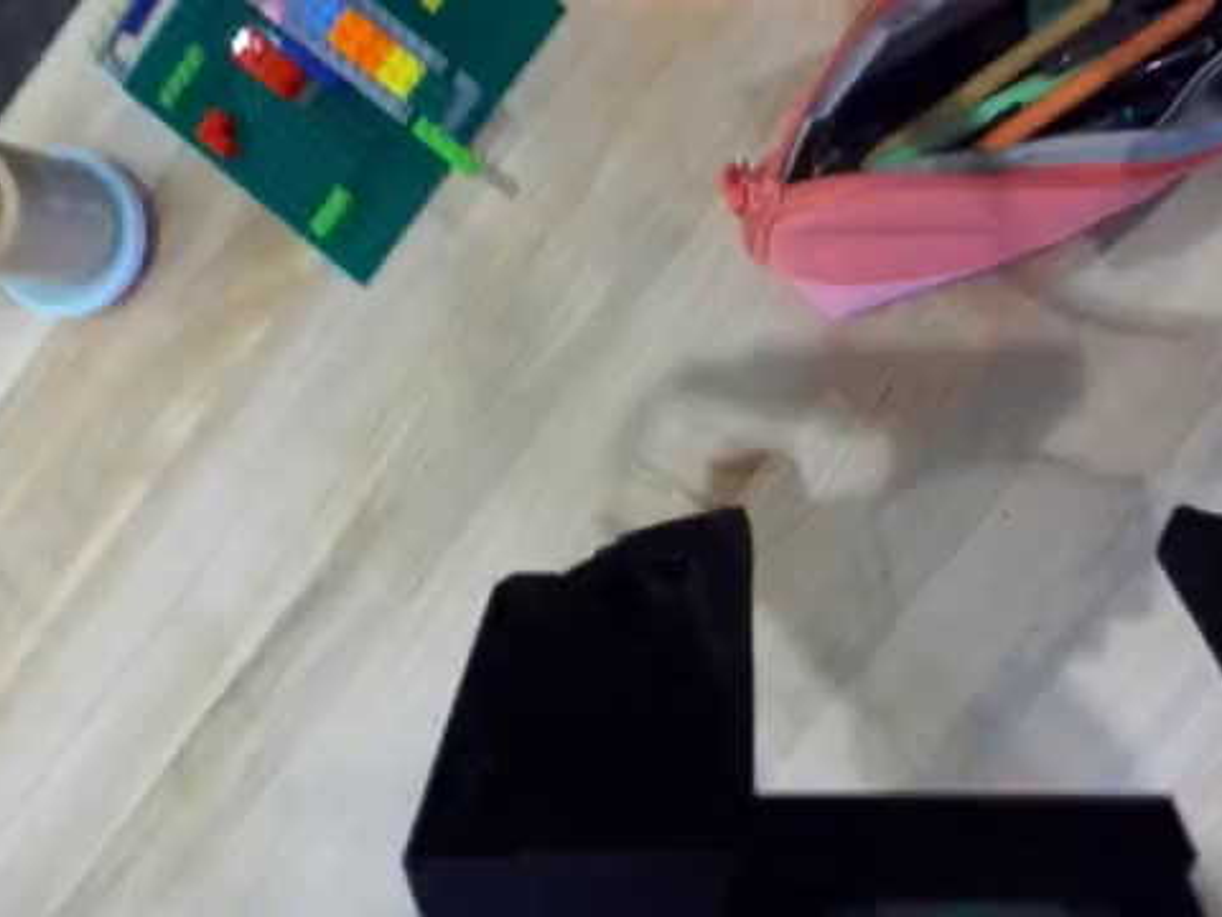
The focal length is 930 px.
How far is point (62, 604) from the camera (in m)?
0.460
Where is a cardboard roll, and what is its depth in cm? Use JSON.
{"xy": [29, 217], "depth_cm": 39.3}
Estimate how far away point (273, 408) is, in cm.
44.7
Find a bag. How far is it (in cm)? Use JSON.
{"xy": [955, 217], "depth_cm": 33.8}
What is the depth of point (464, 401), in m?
0.436
